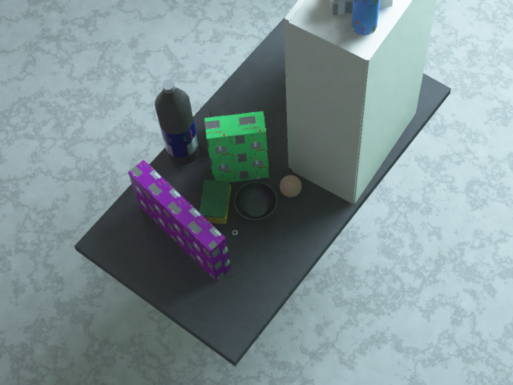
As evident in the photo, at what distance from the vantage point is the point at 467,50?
3476 millimetres

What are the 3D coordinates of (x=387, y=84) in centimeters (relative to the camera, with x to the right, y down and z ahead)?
(29.6, -24.3, 212.3)

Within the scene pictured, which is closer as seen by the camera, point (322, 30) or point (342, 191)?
point (322, 30)

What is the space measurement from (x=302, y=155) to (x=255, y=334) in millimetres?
467

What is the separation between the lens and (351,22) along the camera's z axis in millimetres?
1937

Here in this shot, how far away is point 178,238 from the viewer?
2.358 metres

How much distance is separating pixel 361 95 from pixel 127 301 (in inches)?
53.52

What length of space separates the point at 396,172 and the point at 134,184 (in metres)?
1.204

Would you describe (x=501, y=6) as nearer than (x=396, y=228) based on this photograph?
No

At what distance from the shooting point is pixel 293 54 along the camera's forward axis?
2.029m

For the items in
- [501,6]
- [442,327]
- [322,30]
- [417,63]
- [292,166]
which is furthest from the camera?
[501,6]

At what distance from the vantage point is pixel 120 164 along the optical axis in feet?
10.866

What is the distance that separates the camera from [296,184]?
2.411 meters

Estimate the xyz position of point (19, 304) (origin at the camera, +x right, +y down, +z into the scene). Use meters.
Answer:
(-0.775, 0.366, 3.075)

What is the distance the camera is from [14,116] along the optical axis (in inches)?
134.98

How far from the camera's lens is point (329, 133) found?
221.3 centimetres

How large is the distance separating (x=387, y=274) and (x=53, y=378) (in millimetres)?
1116
